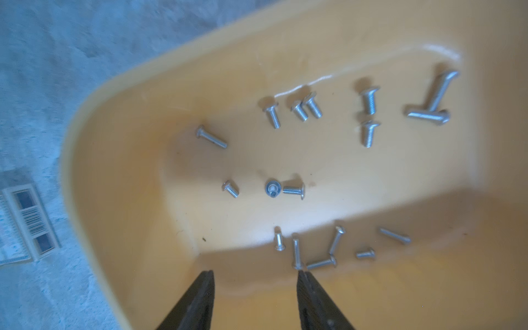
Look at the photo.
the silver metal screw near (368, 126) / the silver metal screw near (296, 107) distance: 5.0 cm
